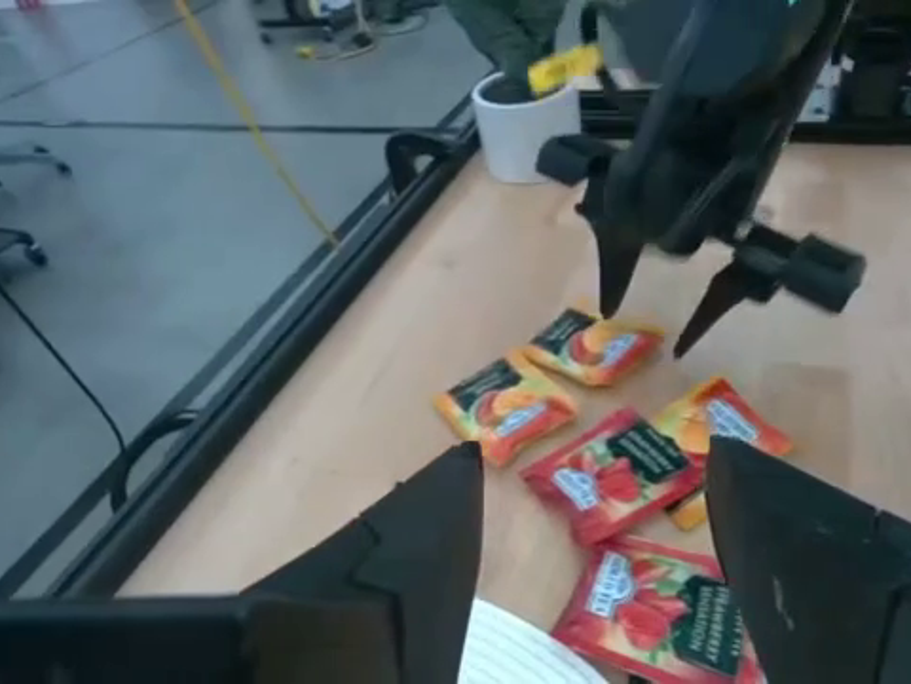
In which direction and by how much should the end effector translate sideways to align with the red sachet at pixel (617, 474)? Round it. -> Right 3 cm.
How far away along the pointing direction is the red sachet at pixel (617, 474) from the gripper fingertips? Round it. -> Around 18 cm.
To aim the TCP right at the red sachet at pixel (617, 474), is that up or down in the image? -> Down.
